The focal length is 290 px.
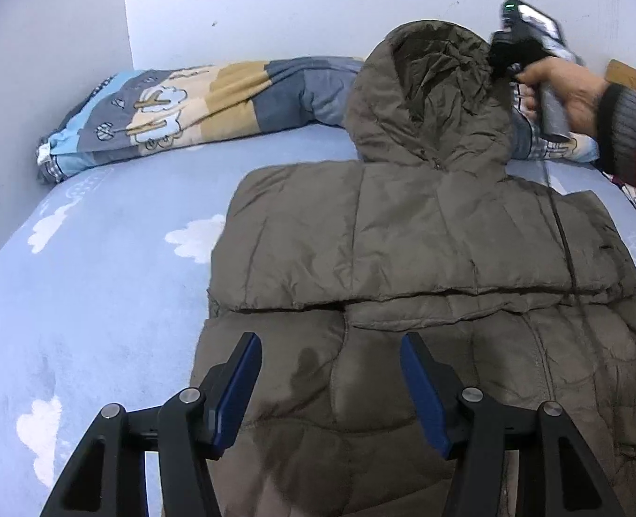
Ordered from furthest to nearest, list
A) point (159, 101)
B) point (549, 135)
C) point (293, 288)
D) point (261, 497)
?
point (159, 101)
point (549, 135)
point (293, 288)
point (261, 497)

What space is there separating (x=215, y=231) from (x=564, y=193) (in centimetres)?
58.4

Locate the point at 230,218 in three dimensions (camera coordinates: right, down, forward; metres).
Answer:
(-0.079, -0.036, 0.250)

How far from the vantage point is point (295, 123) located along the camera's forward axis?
516mm

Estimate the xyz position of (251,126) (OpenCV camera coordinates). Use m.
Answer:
(-0.126, -0.245, 0.485)

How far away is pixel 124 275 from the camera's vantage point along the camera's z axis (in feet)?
0.894

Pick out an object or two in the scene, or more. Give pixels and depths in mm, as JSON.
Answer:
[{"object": "brown hooded jacket", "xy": [428, 277], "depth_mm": 181}, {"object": "patterned quilt", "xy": [184, 104], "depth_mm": 470}, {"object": "bed", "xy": [99, 287], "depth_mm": 260}]

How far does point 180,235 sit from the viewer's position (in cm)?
31.6

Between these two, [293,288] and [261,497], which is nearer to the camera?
[261,497]

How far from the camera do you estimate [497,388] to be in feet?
0.480

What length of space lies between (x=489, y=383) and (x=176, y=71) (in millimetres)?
932

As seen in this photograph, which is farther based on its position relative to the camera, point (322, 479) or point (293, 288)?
point (293, 288)

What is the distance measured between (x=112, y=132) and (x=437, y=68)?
0.635 meters

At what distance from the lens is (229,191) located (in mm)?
376

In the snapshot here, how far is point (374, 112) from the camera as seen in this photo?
0.341m

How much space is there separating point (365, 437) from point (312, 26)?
99.9 cm

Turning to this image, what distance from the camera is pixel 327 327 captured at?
0.626 ft

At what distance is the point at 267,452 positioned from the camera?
0.131 metres
